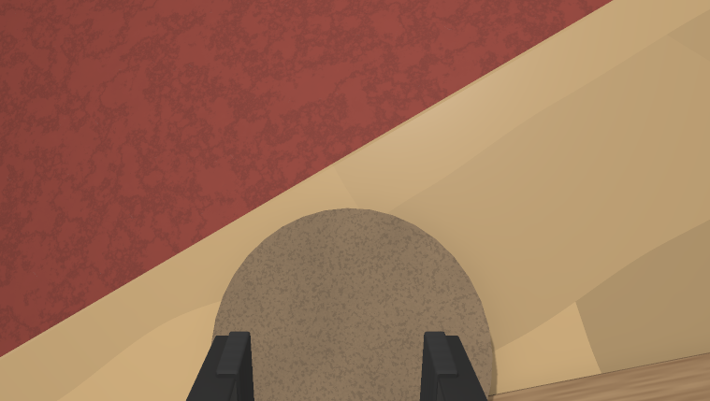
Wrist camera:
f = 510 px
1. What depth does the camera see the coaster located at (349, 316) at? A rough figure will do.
17 cm.
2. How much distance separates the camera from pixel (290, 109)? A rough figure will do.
127 cm.
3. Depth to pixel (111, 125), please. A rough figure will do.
138 cm.
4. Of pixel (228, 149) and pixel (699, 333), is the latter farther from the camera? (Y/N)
N.
